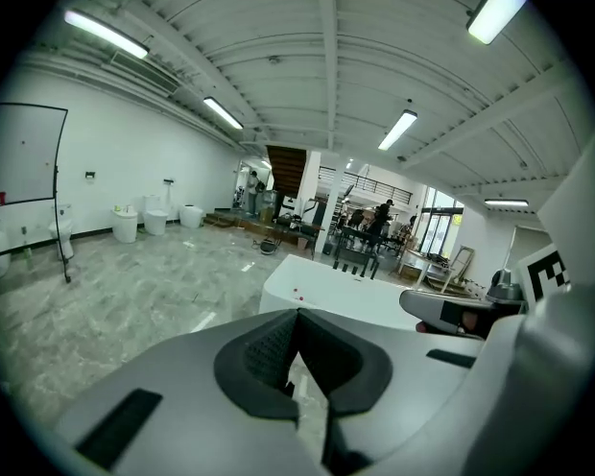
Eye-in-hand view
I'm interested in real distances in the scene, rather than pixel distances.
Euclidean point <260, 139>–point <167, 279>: 436 cm
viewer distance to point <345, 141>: 325 cm
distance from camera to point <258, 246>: 329 cm
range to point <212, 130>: 290 cm
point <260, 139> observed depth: 391 cm
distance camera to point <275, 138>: 390 cm
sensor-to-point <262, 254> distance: 287 cm
